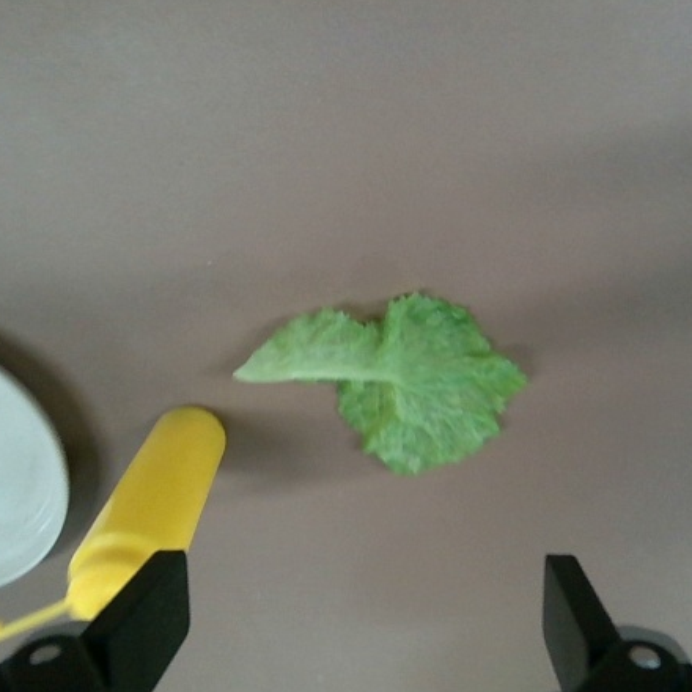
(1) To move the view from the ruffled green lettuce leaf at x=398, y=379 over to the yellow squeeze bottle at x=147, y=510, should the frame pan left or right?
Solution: Left.
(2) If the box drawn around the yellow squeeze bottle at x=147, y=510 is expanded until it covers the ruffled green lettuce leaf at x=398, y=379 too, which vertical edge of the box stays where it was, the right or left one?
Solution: Left.
